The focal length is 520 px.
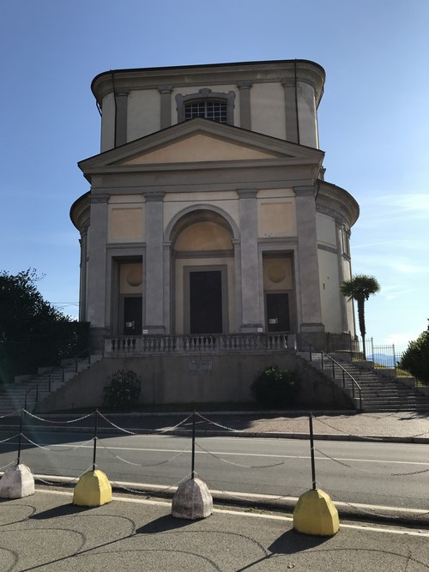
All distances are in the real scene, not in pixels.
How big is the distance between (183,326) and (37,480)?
19144 millimetres

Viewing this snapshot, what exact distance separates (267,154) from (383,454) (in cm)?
1893

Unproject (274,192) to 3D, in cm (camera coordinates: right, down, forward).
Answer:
(312, -483, 2683)

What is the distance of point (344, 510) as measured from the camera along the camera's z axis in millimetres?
6707

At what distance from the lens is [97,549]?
214 inches

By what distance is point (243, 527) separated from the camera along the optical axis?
611 cm

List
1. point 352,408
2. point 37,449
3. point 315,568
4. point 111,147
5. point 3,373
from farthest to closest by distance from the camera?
1. point 111,147
2. point 3,373
3. point 352,408
4. point 37,449
5. point 315,568

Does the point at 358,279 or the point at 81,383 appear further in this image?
the point at 358,279

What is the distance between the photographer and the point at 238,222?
2673 cm

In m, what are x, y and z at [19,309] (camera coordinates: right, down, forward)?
(-10.30, 1.22, 27.41)

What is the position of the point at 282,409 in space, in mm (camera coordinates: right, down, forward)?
(2624, 4752, 19984)

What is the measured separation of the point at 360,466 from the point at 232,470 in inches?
95.4

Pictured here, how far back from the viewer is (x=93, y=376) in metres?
22.2

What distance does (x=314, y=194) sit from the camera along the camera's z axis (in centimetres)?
2662

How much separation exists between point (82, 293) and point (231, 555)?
30.3 metres

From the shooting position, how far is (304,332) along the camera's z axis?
2528 cm

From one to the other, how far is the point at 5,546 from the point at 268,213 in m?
22.7

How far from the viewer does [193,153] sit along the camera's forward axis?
27.5 m

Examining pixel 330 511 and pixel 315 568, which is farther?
pixel 330 511

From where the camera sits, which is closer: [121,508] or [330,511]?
[330,511]

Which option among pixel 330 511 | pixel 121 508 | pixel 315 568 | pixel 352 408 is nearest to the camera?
pixel 315 568

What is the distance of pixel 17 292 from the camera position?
27.9m

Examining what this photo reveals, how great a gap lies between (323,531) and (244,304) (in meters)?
20.0
